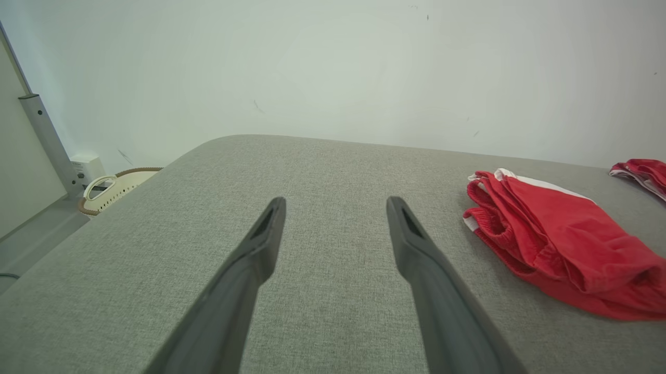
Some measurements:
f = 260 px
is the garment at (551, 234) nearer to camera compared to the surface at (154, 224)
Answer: Yes
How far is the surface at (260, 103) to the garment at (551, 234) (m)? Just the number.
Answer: 0.584
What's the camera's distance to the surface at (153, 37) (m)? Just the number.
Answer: 0.561
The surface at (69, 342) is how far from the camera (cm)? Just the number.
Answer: 16.3
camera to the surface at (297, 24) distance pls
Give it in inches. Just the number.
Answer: 20.8
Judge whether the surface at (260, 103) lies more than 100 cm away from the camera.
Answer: No
